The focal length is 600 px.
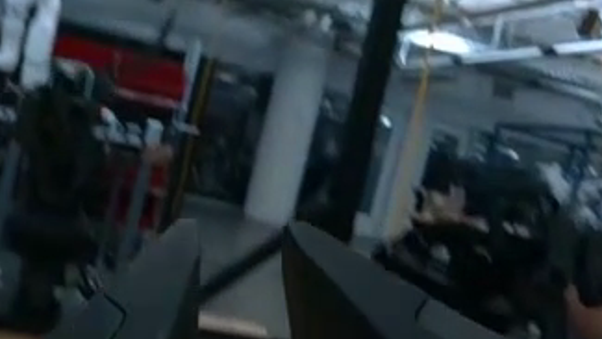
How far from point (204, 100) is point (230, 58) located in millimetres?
467

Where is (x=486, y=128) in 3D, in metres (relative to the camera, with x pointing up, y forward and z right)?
(0.370, 5.696, 1.612)

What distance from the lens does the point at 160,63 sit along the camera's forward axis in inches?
185.79

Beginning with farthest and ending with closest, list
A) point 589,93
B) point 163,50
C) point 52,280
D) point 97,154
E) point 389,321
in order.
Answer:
point 589,93, point 163,50, point 52,280, point 97,154, point 389,321

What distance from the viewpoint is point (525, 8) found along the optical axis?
16.309 feet

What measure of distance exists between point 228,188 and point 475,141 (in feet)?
7.315

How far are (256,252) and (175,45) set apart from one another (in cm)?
457.5

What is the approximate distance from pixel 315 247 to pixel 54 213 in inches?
25.86

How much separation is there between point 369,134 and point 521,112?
5.282 metres

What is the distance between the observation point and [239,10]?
17.467 feet

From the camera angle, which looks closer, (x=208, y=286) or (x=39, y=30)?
(x=208, y=286)

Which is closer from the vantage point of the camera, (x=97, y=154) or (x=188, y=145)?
(x=97, y=154)

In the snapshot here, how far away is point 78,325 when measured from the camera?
0.064 m

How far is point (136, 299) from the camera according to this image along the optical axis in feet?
0.234

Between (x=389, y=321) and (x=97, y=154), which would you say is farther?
(x=97, y=154)

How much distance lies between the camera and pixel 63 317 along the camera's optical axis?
71.5cm

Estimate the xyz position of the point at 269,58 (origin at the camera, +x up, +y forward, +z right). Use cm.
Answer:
(100.9, 545.3, -30.2)

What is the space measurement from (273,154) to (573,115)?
8.861ft

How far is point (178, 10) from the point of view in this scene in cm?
513.0

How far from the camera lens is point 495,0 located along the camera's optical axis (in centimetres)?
503.0

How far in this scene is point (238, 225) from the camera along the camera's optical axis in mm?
5466

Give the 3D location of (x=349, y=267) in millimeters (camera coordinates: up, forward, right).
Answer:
(-14, 87, 6)

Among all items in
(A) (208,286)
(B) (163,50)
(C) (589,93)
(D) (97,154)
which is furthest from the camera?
(C) (589,93)
